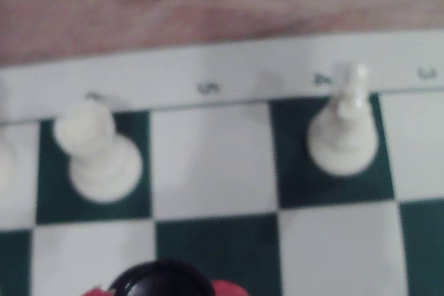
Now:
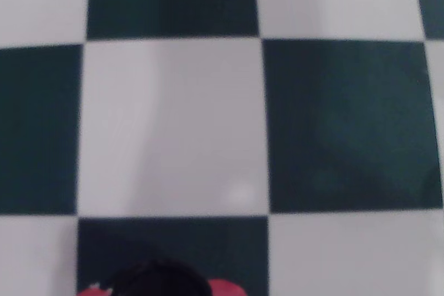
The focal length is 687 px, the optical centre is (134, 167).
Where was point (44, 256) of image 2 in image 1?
out of view
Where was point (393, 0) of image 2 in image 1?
[387, 291]
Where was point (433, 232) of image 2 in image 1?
out of view
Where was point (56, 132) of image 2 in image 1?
out of view
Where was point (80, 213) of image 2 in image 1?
out of view
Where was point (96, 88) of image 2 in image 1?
out of view
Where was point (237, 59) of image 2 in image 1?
out of view
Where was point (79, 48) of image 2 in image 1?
out of view
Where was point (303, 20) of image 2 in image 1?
out of view
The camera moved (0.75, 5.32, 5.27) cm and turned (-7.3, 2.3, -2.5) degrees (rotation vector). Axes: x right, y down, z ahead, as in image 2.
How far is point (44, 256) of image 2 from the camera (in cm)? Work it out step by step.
Same point in image 1: out of view, so can't triangulate
Depth by eye ≈ 13.2 cm
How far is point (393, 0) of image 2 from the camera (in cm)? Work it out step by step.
Same point in image 1: (387, 291)
Lens distortion: too large to triangulate
Depth by eye ≈ 13.9 cm
